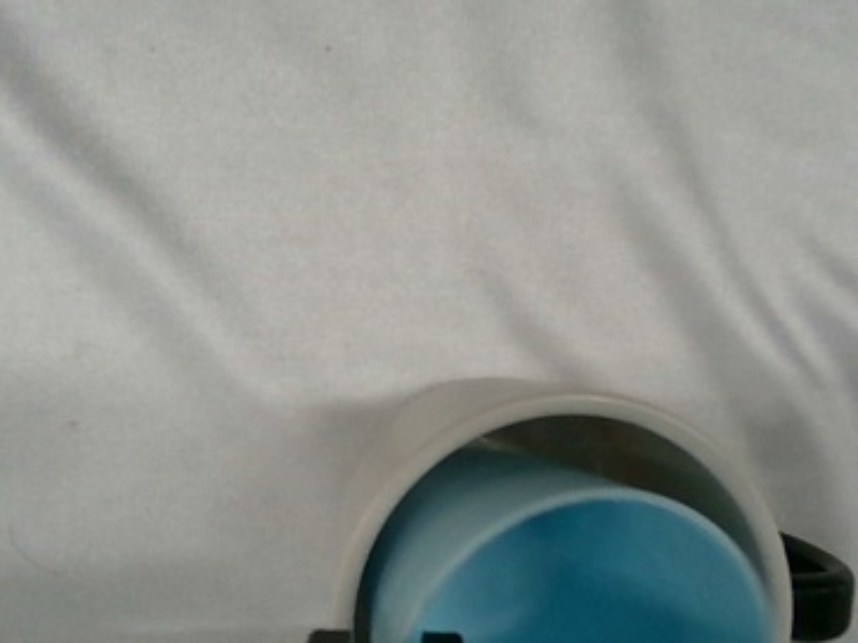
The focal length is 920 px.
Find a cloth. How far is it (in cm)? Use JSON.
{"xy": [143, 135], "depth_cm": 24.9}
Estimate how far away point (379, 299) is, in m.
0.261
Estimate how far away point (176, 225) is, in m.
0.252
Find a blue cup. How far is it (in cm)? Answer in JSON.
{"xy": [615, 620], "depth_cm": 22.1}
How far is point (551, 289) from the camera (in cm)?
26.6
